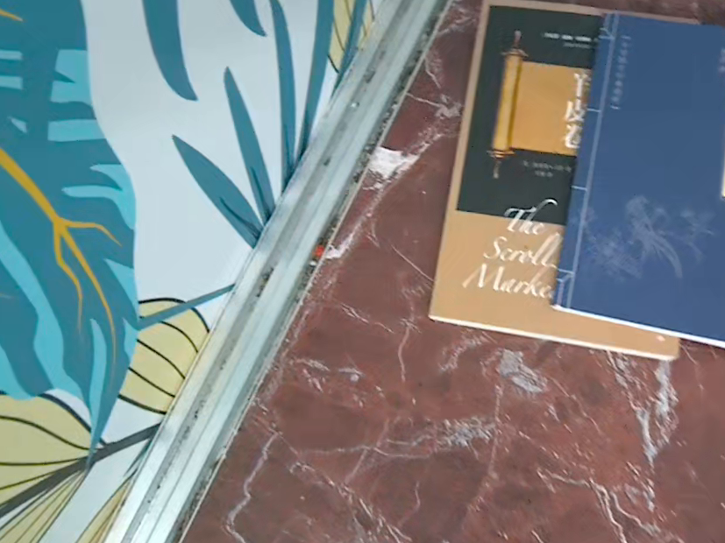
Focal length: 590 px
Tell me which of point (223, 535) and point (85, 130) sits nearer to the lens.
point (85, 130)

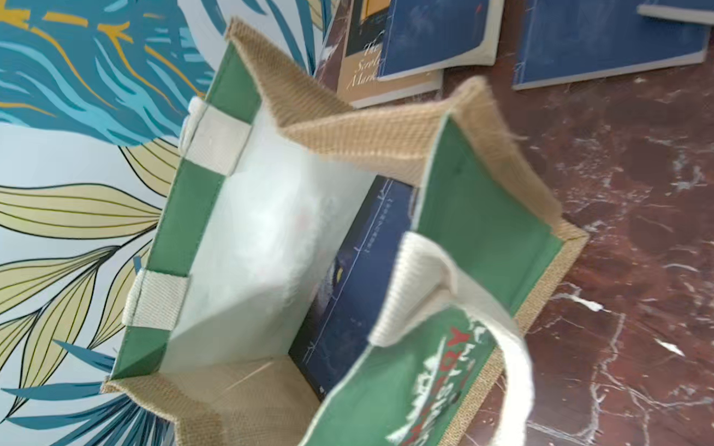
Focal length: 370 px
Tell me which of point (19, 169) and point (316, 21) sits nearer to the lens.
point (19, 169)

